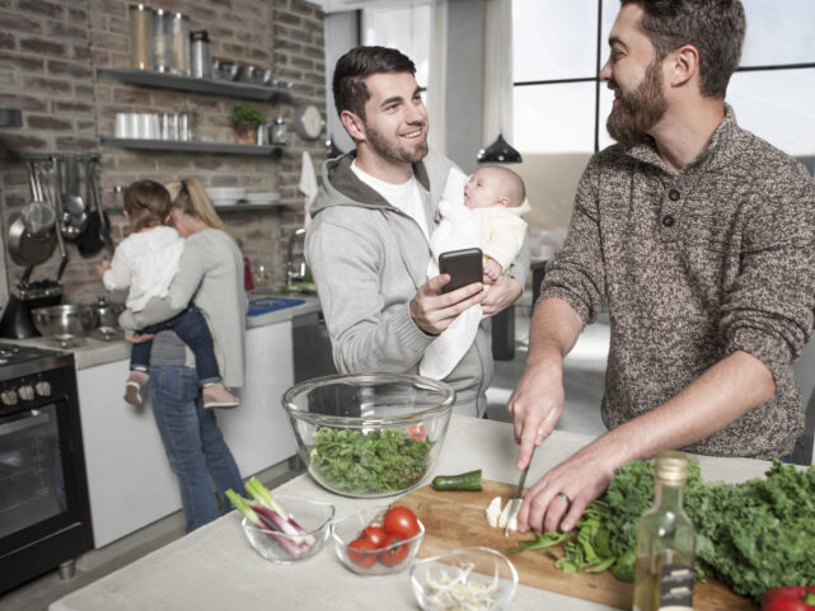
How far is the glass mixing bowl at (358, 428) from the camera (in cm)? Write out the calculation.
Opposite edges: (281, 400), (454, 400)
Physical size ~ 31.3 cm
Apparent size = 454 - 281 = 173 px
Focal length ~ 710 px
Distance from the camera = focal length * physical size / apparent size = 710 * 31.3 / 173 = 128.5 cm
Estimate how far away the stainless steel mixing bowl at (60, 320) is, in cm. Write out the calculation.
Opposite edges: (34, 325), (95, 317)
Physical size ~ 25.7 cm
Apparent size = sqrt((95 - 34)**2 + (325 - 317)**2) = 62 px
Distance from the camera = focal length * physical size / apparent size = 710 * 25.7 / 62 = 294.3 cm
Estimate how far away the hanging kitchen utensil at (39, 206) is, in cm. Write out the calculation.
Opposite edges: (27, 162), (51, 231)
Physical size ~ 32.3 cm
Apparent size = sqrt((51 - 27)**2 + (231 - 162)**2) = 73 px
Distance from the camera = focal length * physical size / apparent size = 710 * 32.3 / 73 = 314.2 cm
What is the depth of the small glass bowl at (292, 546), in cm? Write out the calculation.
Opposite edges: (240, 525), (331, 525)
Physical size ~ 14.0 cm
Apparent size = 331 - 240 = 91 px
Distance from the camera = focal length * physical size / apparent size = 710 * 14.0 / 91 = 109.2 cm
